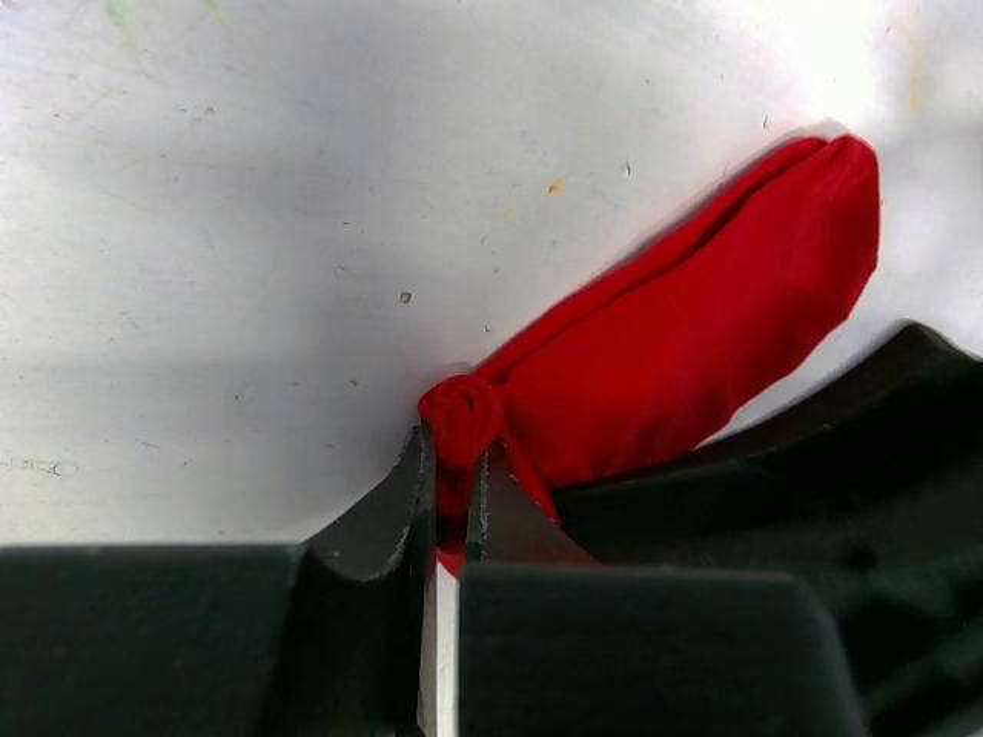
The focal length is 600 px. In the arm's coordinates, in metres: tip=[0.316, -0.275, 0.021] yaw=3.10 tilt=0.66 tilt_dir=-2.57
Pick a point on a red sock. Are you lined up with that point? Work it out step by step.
Red sock: at (647, 360)
Spot straight below the gripper: (442, 420)
Error right in the picture ≈ 0.061 m
Error up in the picture ≈ 0.006 m
Picture right, in the arm's axes = (cos(yaw), sin(yaw)) = (cos(3.10), sin(3.10)) = (-0.999, 0.042)
Picture up, in the arm's axes = (-sin(yaw), cos(yaw)) = (-0.042, -0.999)
Move = error right * picture right + error up * picture up = 0.061 * (-0.999, 0.042) + 0.006 * (-0.042, -0.999) = (-0.061, -0.003) m
New position = tip + move = (0.316, -0.275) + (-0.061, -0.003) = (0.255, -0.278) m
Distance to move = sqrt((-0.061)^2 + (-0.003)^2) = 0.061 m
Lined up (within 0.02 m)? 0.061 >= 0.02, so no
